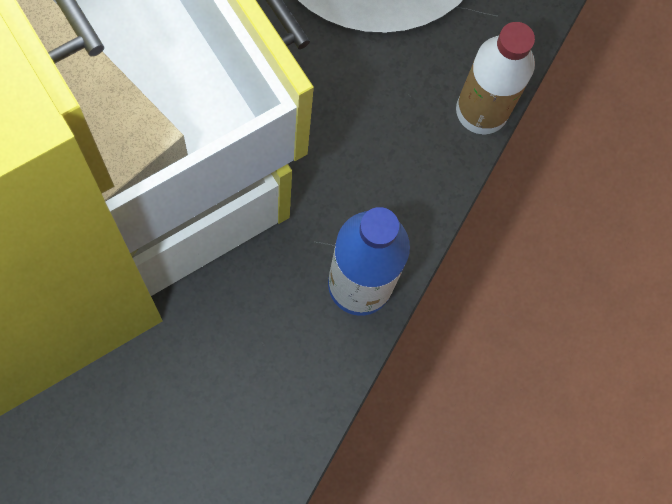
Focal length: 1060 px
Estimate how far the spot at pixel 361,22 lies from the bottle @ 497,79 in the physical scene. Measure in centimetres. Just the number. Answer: 18.6
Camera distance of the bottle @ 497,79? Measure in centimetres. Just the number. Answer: 94.6
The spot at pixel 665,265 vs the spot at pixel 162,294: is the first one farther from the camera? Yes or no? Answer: yes
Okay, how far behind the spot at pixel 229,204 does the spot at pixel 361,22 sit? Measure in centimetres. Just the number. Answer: 17.4
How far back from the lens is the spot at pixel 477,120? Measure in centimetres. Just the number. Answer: 102.8
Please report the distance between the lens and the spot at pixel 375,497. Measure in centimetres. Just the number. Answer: 160.2
